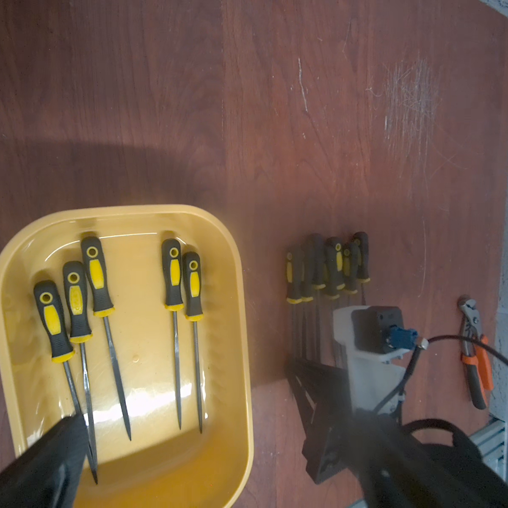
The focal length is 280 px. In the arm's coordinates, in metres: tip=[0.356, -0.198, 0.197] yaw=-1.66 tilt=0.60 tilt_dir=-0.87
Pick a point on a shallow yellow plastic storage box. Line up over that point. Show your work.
Shallow yellow plastic storage box: at (172, 468)
Where the gripper would land: (135, 308)
Error right in the picture: about 0.030 m
Error up in the picture: about -0.145 m
Picture right, in the arm's axes = (cos(yaw), sin(yaw)) = (cos(-1.66), sin(-1.66)) = (-0.089, -0.996)
Picture up, in the arm's axes = (-sin(yaw), cos(yaw)) = (0.996, -0.089)
Move = error right * picture right + error up * picture up = 0.030 * (-0.089, -0.996) + (-0.145) * (0.996, -0.089) = (-0.147, -0.017) m
Target = tip + move = (0.356, -0.198) + (-0.147, -0.017) = (0.209, -0.215) m
Length of the move = sqrt((-0.147)^2 + (-0.017)^2) = 0.148 m
Lined up to begin with (within 0.02 m)? 0.148 >= 0.02, so no
